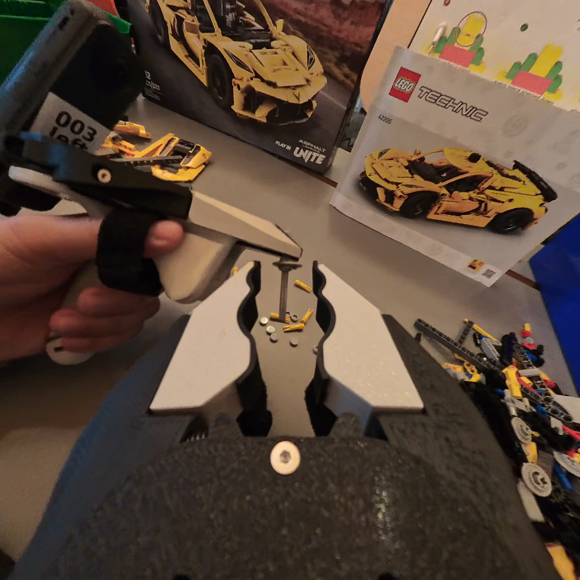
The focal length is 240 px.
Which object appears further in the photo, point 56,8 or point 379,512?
point 56,8

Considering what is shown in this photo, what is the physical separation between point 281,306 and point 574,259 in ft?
1.50

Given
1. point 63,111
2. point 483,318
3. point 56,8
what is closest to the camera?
point 63,111

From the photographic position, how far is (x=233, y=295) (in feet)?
0.34

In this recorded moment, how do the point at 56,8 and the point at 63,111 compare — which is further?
the point at 56,8

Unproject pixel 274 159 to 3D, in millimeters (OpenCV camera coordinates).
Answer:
(-29, -241, 449)

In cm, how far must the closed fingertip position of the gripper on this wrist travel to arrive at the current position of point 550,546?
25.8

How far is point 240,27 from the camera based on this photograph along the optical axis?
13.81 inches

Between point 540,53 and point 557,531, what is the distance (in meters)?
0.44

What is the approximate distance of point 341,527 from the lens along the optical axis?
0.134 ft

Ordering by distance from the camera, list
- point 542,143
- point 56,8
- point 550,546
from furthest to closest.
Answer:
point 56,8, point 542,143, point 550,546

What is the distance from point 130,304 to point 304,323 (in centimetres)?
15.1

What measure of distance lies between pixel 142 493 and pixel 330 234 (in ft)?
1.11

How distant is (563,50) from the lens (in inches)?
10.14

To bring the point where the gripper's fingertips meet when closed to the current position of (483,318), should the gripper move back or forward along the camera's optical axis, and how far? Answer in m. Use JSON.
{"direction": "forward", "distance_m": 0.162}

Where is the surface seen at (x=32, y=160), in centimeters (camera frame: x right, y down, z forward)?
(-11.6, -5.8, 10.9)

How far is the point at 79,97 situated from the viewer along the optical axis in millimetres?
142

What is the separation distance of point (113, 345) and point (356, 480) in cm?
16.3

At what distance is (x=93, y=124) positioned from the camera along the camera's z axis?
15.7 centimetres

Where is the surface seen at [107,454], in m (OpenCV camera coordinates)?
(-0.040, 0.036, 0.054)

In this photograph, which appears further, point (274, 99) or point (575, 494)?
point (274, 99)

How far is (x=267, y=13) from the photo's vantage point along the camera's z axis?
1.088 feet

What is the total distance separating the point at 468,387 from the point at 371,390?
21.4 centimetres

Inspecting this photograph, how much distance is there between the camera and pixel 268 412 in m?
0.19

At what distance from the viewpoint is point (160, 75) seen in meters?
0.43

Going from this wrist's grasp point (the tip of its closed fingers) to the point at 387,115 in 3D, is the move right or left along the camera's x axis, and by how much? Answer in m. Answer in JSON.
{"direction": "right", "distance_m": 0.119}

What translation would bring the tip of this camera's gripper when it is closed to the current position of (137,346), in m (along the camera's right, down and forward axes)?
(-0.123, 0.061, 0.046)
